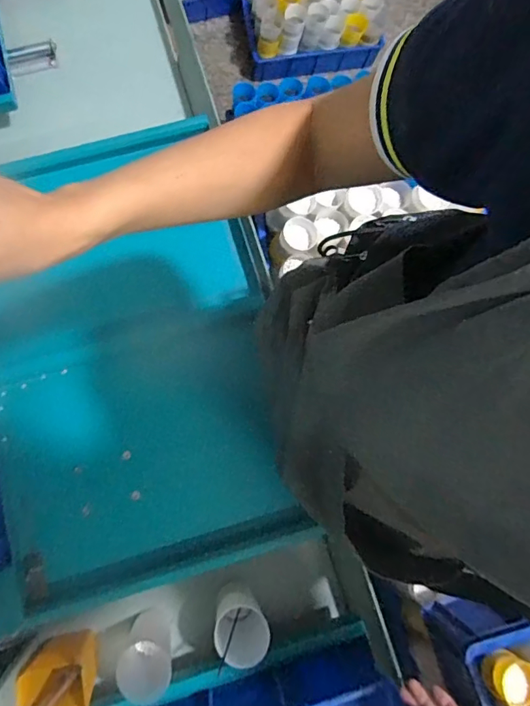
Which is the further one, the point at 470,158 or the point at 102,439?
the point at 102,439

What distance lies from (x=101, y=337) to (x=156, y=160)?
386 millimetres

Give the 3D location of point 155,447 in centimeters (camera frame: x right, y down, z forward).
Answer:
(-16.1, 12.2, 66.3)

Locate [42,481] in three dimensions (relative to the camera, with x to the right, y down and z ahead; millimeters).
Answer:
(-304, 163, 624)

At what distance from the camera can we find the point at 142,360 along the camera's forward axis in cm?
65.8

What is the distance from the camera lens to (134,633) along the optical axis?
67.0 cm

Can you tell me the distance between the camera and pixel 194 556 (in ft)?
2.095

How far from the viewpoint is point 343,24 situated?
1.230 m

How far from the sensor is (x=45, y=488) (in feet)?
2.046

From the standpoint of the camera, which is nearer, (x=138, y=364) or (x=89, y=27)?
(x=138, y=364)

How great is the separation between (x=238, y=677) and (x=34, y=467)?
0.351 meters

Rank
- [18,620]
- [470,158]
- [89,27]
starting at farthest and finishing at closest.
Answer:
[89,27], [18,620], [470,158]

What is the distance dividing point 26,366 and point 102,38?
636mm

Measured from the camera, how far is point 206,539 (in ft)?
2.128

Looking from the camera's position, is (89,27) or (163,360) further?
(89,27)

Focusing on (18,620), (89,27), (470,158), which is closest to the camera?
(470,158)

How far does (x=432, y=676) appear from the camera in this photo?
103.3 centimetres

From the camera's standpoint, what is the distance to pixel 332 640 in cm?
63.8

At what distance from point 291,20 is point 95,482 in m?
1.224

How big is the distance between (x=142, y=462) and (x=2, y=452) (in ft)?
0.612

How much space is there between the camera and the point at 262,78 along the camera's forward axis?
137.4 cm

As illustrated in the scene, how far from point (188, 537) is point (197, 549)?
0.058ft

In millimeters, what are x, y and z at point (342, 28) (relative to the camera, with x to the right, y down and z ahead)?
(206, -919, 1232)
